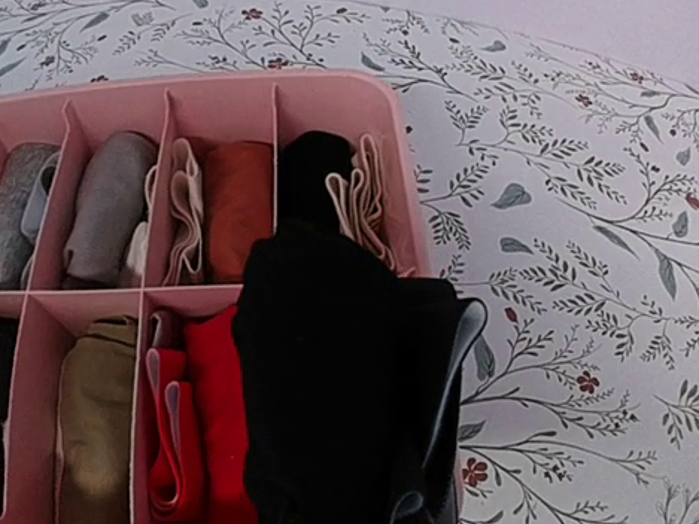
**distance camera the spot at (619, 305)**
30.1 centimetres

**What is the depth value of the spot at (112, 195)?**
24.9 centimetres

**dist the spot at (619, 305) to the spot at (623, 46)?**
27.8 centimetres

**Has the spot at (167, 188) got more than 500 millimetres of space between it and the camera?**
nope

